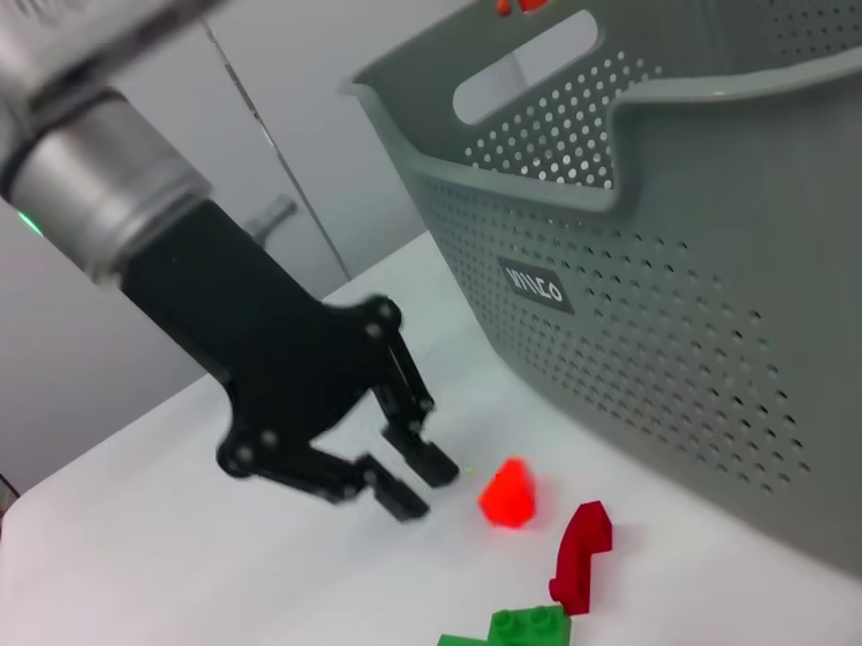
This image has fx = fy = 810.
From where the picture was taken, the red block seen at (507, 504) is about 38 centimetres away.
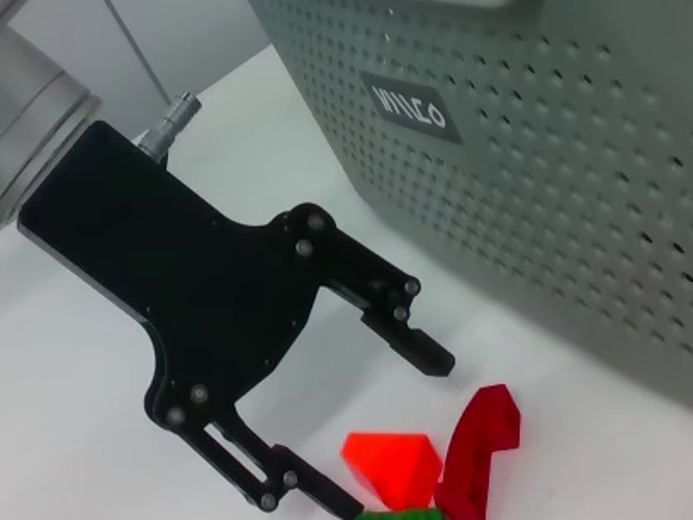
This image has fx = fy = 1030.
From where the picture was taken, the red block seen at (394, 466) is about 35 centimetres away.
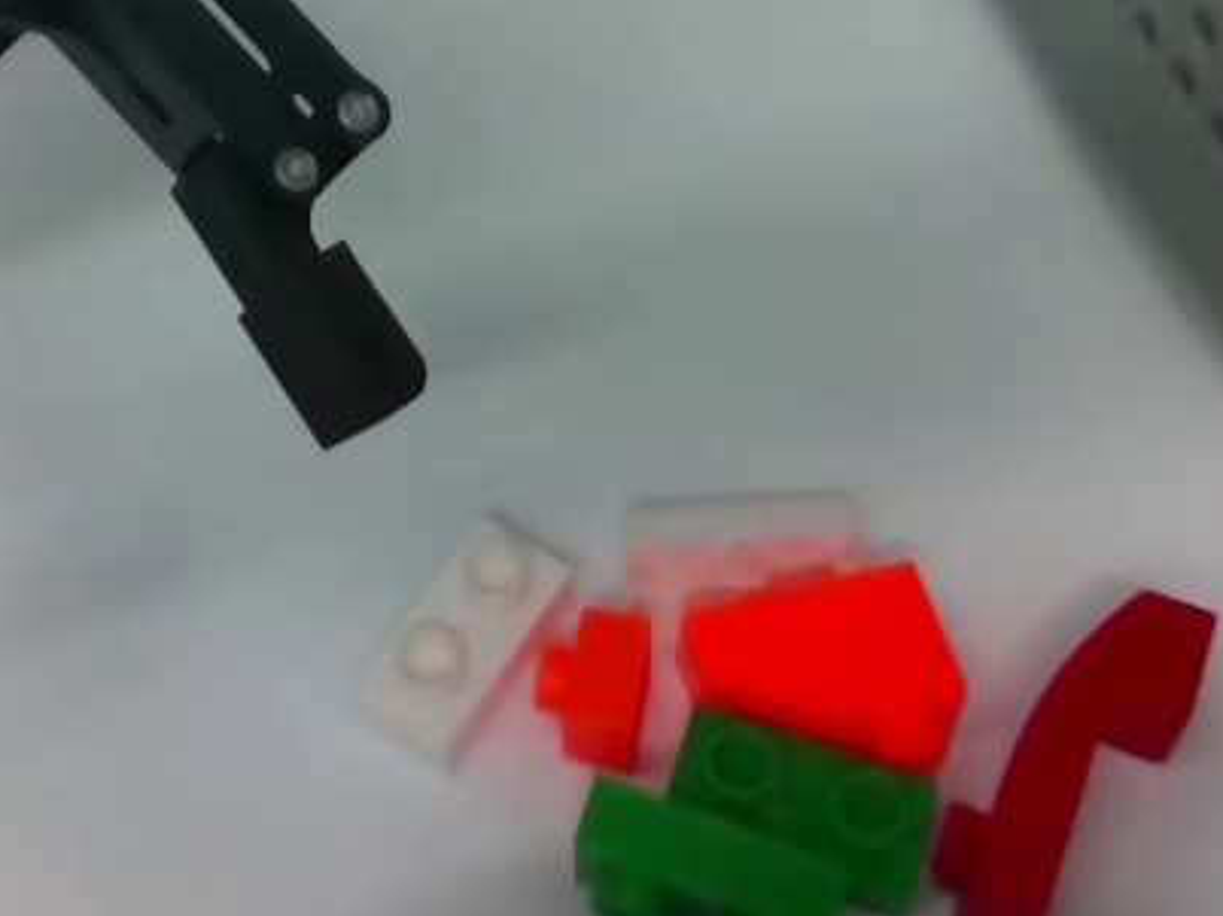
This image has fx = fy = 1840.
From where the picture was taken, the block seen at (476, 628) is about 25 centimetres away.
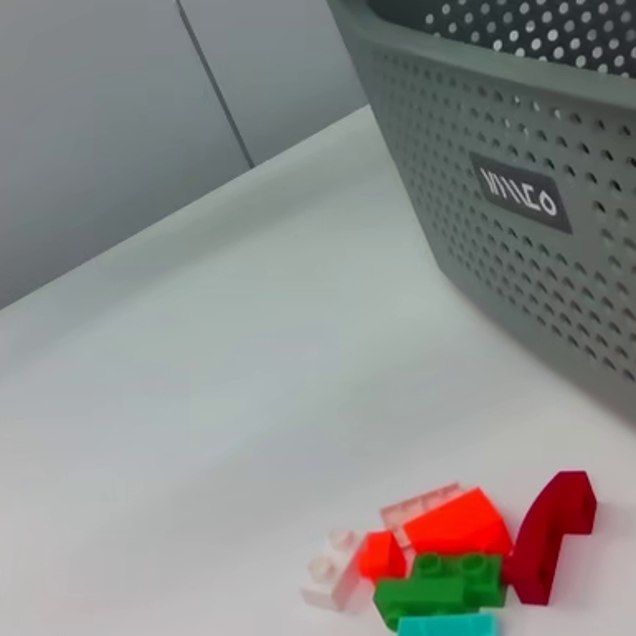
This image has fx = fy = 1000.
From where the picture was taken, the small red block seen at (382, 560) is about 36 centimetres away.
